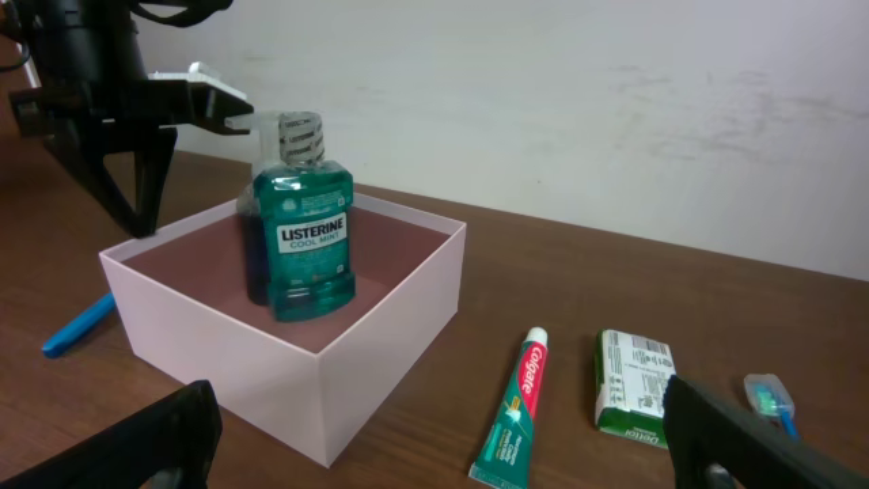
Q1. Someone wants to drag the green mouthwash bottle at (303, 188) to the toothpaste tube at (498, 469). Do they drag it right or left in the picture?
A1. Right

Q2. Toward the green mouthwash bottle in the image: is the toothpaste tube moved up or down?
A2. Up

